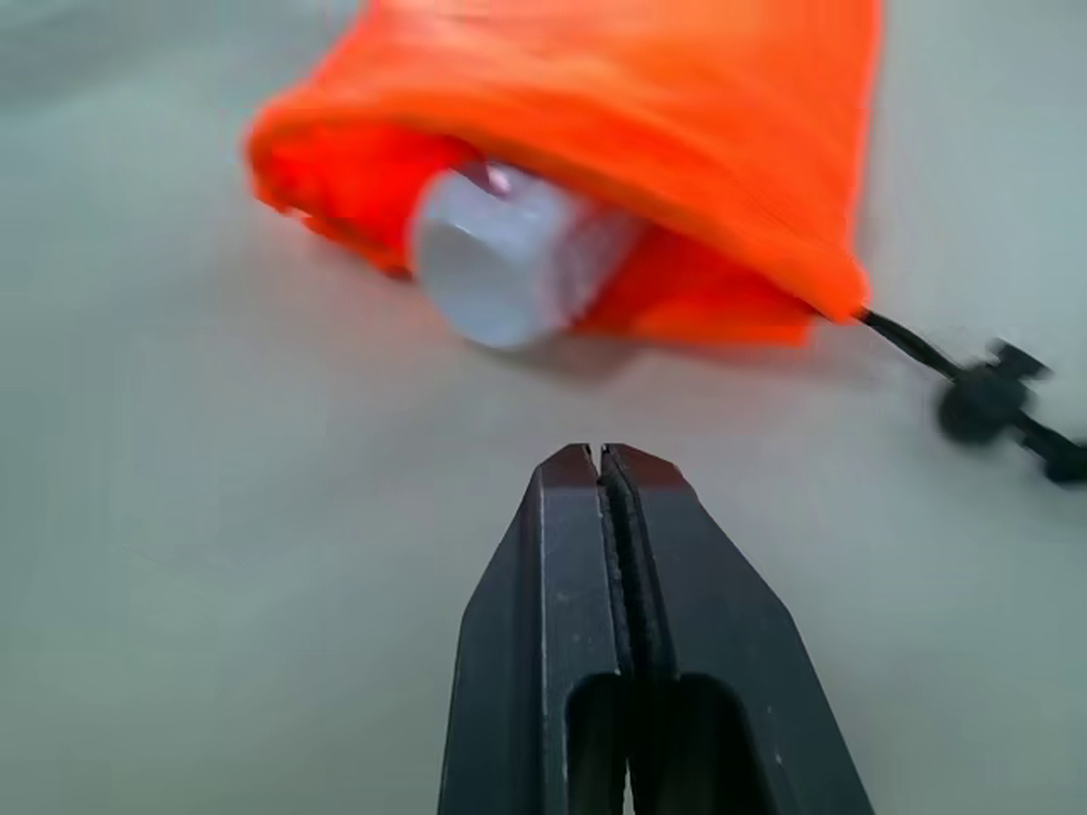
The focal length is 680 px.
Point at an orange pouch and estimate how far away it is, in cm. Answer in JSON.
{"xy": [710, 118], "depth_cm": 14.0}
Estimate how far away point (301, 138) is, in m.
0.136
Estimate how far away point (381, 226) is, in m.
0.150
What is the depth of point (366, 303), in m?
0.147
